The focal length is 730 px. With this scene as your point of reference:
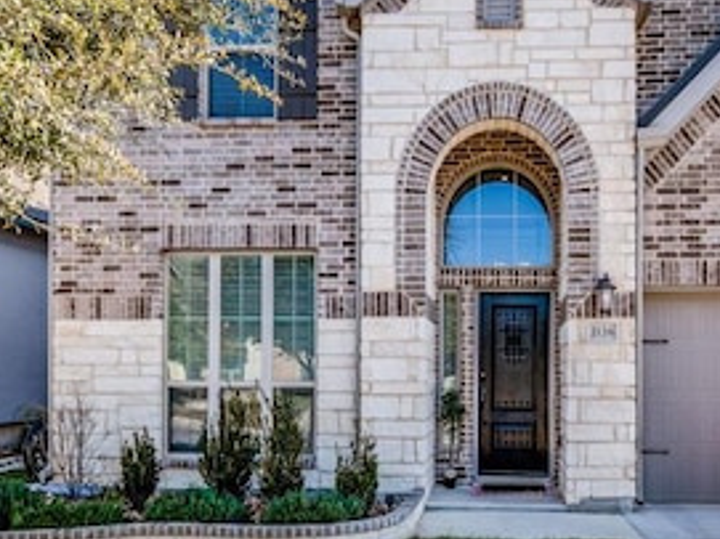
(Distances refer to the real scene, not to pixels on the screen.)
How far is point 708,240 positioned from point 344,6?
5.00 meters

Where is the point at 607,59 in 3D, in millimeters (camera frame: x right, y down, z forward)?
(2802, -2350, 7836)

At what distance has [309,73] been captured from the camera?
29.9 ft

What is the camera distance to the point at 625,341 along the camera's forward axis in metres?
7.63

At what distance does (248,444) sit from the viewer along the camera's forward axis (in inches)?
308

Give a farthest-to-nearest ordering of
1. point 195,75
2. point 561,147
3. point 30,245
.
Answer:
point 30,245, point 195,75, point 561,147

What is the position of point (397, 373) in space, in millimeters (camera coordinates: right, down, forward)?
(475, 1166, 8115)

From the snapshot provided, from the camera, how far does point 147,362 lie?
30.3 feet

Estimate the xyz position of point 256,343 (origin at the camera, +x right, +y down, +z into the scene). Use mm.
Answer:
(-1161, 914, 9106)

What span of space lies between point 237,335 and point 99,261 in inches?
73.8

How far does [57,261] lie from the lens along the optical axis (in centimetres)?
950

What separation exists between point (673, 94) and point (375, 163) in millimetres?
3839

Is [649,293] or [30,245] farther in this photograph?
[30,245]

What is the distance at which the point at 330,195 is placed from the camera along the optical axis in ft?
29.2

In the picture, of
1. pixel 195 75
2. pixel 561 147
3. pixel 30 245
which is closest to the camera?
pixel 561 147

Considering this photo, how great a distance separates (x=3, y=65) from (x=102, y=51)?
4.11 ft

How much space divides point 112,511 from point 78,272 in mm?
3550

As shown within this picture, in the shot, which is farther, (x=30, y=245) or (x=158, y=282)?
(x=30, y=245)

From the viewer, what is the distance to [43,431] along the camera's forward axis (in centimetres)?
1052

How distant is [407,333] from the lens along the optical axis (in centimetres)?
812

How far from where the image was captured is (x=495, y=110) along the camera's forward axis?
8.10 metres

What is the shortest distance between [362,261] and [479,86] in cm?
238
